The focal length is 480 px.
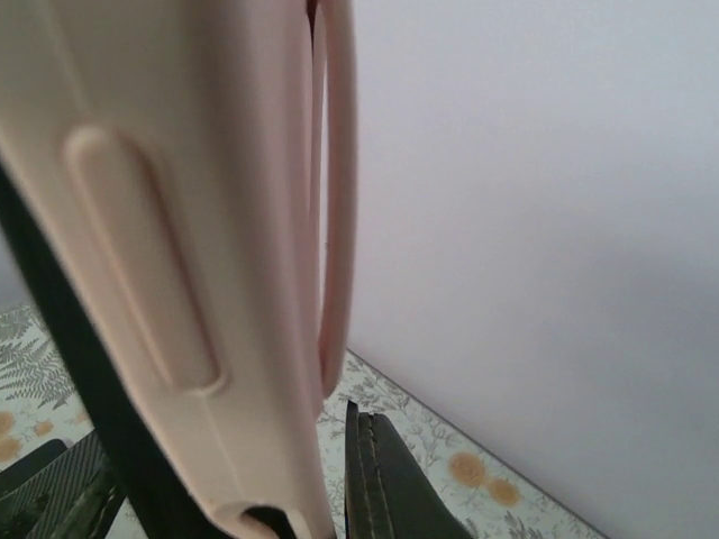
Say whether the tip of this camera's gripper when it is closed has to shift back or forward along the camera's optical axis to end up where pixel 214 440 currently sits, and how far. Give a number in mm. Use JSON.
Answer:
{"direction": "back", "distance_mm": 37}

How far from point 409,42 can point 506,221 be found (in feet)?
0.549

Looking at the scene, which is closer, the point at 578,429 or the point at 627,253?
the point at 627,253

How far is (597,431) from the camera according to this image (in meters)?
0.440

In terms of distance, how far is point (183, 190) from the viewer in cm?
4.4

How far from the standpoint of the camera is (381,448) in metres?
0.076

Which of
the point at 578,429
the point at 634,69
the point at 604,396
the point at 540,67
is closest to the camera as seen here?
the point at 634,69

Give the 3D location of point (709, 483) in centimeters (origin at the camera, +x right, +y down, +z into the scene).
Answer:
(26.8, 16.5, 38.9)

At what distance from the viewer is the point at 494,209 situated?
16.28 inches

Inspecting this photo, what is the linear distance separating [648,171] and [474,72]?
140mm

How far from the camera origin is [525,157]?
1.234ft

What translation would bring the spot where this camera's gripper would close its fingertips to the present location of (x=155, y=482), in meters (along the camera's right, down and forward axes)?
(-0.022, -0.005, -0.031)

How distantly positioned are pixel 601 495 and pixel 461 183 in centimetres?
32.2

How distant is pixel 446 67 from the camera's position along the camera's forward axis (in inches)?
15.26

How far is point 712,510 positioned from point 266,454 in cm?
47.3

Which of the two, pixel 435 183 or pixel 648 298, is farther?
pixel 435 183

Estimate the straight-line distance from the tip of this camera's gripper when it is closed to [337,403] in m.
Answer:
0.494

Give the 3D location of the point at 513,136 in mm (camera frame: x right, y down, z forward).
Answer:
(115, -100, 374)

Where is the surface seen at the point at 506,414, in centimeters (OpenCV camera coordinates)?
(15.0, 15.0, 50.9)

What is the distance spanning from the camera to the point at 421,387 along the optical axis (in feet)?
1.922

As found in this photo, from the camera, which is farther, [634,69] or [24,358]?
[24,358]

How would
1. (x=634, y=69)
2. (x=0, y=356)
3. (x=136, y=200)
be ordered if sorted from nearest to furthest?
(x=136, y=200), (x=634, y=69), (x=0, y=356)

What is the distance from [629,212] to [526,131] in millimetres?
91

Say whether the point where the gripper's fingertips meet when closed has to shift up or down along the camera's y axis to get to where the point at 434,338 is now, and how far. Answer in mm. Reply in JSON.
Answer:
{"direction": "down", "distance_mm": 41}

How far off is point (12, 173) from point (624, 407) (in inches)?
18.12

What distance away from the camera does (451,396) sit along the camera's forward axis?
55.6cm

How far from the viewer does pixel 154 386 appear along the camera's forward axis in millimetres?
53
